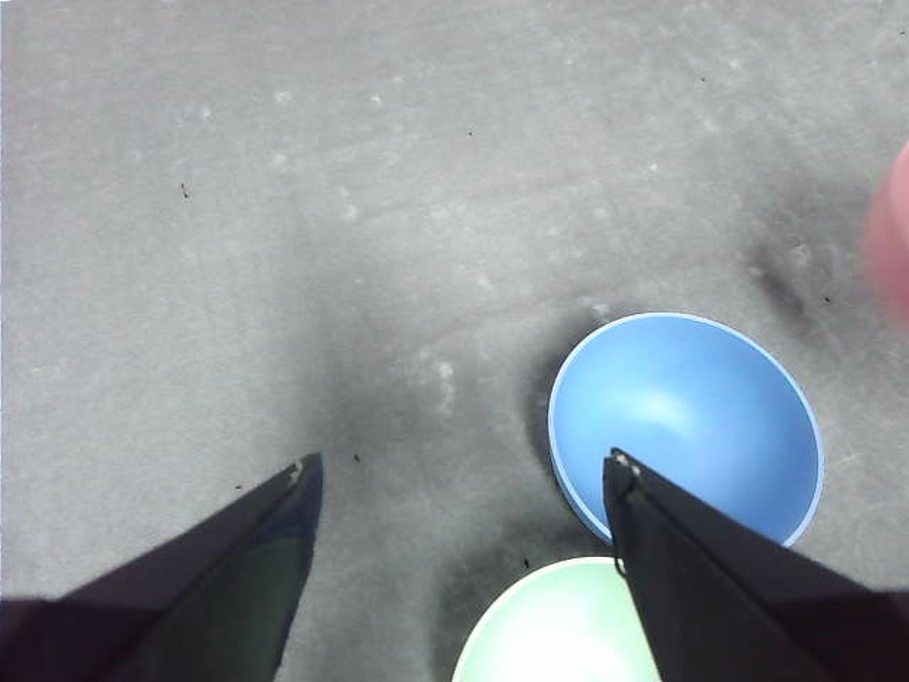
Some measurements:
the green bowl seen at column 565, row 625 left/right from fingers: 5.6 cm to the right
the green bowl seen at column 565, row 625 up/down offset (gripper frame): 20.4 cm down
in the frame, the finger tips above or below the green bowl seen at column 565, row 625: above
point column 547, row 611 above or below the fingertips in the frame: below
